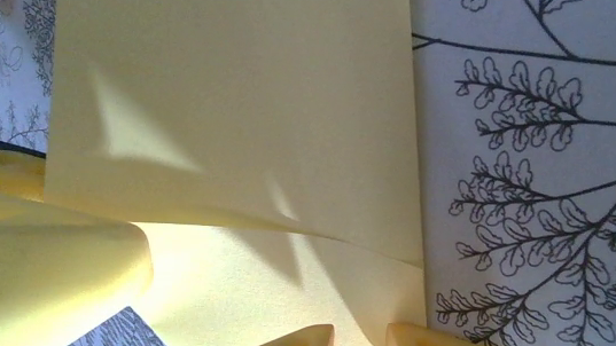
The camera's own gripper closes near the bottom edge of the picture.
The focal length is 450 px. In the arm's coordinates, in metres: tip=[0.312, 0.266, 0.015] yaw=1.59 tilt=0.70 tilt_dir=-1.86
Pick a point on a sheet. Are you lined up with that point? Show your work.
Sheet: at (229, 49)
Where the gripper would land if it went straight down: (369, 341)
Gap right in the image ≈ -0.036 m
Gap up in the image ≈ 0.061 m
Image right, in the arm's axes = (cos(yaw), sin(yaw)) = (cos(1.59), sin(1.59)) = (-0.019, 1.000)
Image up, in the arm's axes = (-sin(yaw), cos(yaw)) = (-1.000, -0.019)
Move = gap right × image right + gap up × image up = -0.036 × (-0.019, 1.000) + 0.061 × (-1.000, -0.019) = (-0.060, -0.037) m
New position = tip + move = (0.312, 0.266) + (-0.060, -0.037) = (0.252, 0.229) m
Distance to move = √((-0.060)² + (-0.037)²) = 0.070 m
Lined up (within 0.02 m)? 0.070 ≥ 0.02, so no
